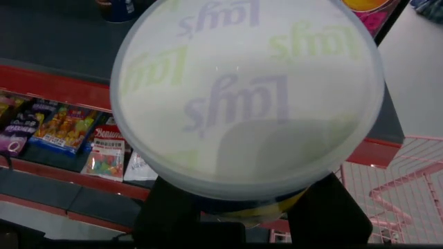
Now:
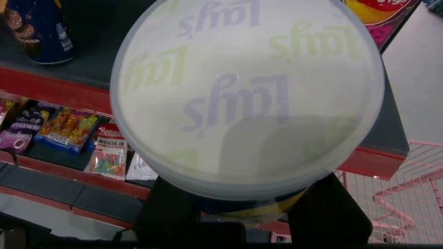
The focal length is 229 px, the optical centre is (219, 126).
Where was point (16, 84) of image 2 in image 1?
[14, 81]
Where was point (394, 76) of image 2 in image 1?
[386, 76]
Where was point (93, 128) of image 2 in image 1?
[90, 130]
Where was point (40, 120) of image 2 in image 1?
[35, 122]
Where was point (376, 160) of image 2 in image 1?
[373, 147]
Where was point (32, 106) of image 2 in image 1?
[26, 109]
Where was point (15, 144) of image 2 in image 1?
[10, 147]
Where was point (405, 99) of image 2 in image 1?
[398, 99]
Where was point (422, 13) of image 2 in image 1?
[411, 15]
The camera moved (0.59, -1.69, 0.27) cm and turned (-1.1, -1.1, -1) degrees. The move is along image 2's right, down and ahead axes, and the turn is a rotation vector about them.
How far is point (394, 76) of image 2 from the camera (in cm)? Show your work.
Match in image 1: (386, 76)
Lens distortion: small
Corrected for the turn = (386, 76) rotated by (1.1, 1.1, 1) degrees = (394, 74)
Disparity in y = 74 - 76 = -2 px, too small to triangulate
Estimated depth ~ 176.7 cm
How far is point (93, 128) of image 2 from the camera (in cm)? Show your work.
Match in image 1: (90, 130)
Lens distortion: small
Corrected for the turn = (90, 130) rotated by (1.1, 1.1, 1) degrees = (96, 123)
Disparity in y = 123 - 128 = -5 px, too small to triangulate
Estimated depth ~ 72.5 cm
